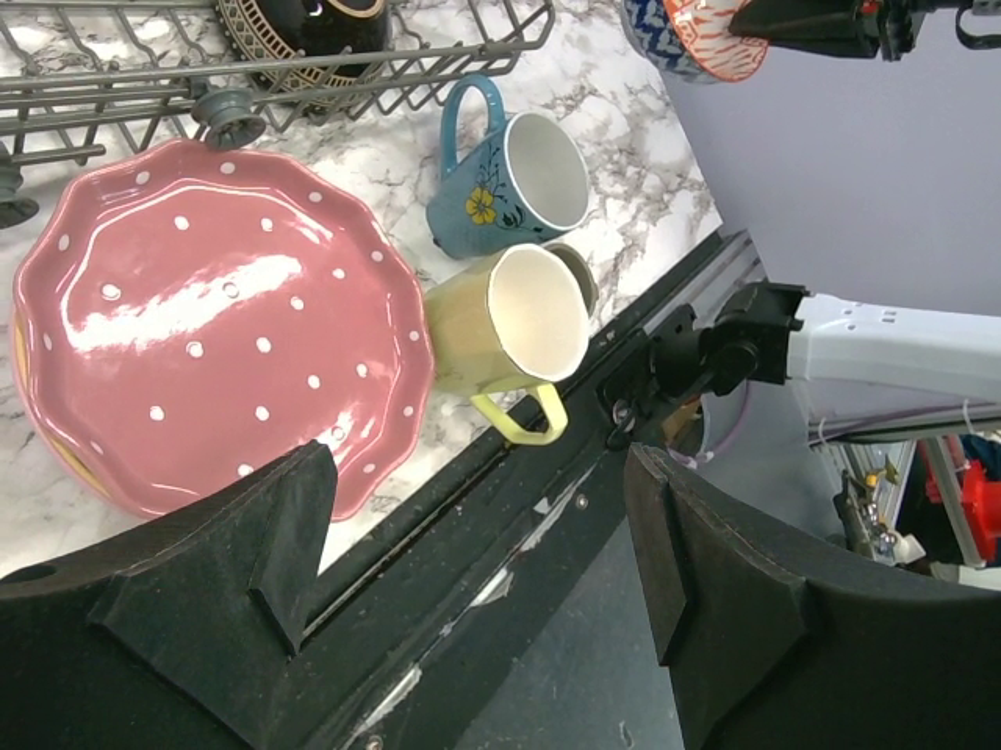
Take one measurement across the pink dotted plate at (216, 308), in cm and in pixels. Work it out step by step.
Physical size ~ 19.1 cm
Opposite edges: (16, 324), (426, 334)
Size in pixels = sqrt((426 - 16)**2 + (334 - 324)**2) = 410 px
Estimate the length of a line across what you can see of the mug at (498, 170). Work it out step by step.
Physical size ~ 10.9 cm
Opposite edges: (441, 162), (589, 185)
Size in pixels = sqrt((589 - 441)**2 + (185 - 162)**2) = 150 px
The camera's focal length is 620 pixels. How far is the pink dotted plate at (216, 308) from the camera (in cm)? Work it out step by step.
Depth = focal length * physical size / size in pixels = 620 * 19.1 / 410 = 28.9 cm
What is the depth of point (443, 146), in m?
0.437
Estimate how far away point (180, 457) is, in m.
0.275
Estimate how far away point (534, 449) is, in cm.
49.8
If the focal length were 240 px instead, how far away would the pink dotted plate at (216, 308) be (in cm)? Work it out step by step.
Depth = focal length * physical size / size in pixels = 240 * 19.1 / 410 = 11.2 cm
